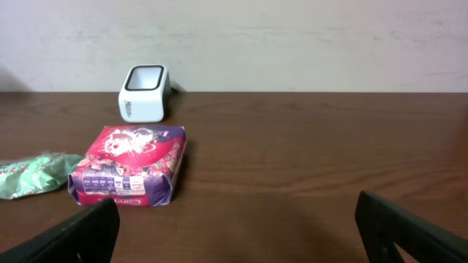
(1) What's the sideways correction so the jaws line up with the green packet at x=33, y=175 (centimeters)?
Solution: left: 25.9
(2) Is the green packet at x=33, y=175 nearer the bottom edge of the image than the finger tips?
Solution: no
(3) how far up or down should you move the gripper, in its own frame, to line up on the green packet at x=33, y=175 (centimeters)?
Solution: down: 10.9
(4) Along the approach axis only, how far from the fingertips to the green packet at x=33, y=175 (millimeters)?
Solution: 179
